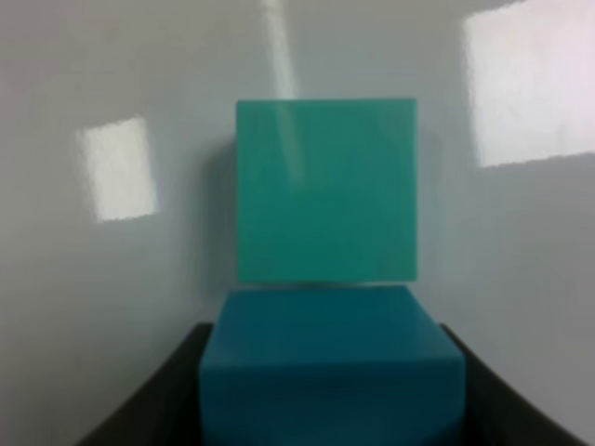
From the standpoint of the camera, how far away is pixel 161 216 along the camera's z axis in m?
0.189

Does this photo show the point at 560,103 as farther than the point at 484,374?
Yes

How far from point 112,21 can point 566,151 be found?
15.6cm

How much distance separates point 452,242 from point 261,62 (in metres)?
0.087

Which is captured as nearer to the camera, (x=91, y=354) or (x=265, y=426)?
(x=265, y=426)

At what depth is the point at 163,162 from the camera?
189 mm

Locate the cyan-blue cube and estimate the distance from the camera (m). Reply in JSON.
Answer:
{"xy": [330, 367], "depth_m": 0.110}

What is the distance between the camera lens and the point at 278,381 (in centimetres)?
10.9

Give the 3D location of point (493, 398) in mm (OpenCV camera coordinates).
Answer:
(37, 34, 110)

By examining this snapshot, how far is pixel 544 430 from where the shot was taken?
0.313 ft

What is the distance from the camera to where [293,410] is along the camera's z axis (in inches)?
4.32

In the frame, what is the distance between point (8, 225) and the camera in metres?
0.189

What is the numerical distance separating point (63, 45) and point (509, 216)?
15.8 cm

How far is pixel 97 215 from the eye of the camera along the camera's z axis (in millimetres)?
189

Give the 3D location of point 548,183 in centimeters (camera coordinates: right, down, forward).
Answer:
(8.3, -1.3, 18.9)

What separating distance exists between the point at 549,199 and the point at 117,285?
0.479 ft

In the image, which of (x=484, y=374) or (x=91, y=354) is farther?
(x=91, y=354)

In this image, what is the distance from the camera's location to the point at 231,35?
189 millimetres

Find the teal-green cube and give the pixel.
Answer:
[325, 190]
